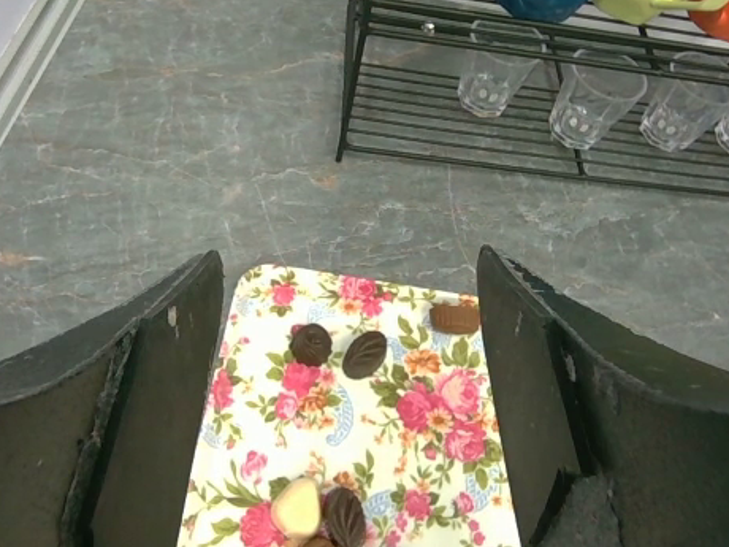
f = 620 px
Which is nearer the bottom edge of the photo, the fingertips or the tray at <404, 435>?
The tray at <404, 435> is closer to the bottom edge than the fingertips.
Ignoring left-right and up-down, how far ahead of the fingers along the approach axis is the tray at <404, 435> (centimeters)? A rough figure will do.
I'd say 5 centimeters.
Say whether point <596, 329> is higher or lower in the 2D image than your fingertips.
In the 2D image, point <596, 329> appears lower than the fingertips.
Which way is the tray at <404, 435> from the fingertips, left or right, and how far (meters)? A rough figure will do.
It's 0.03 meters to the right.
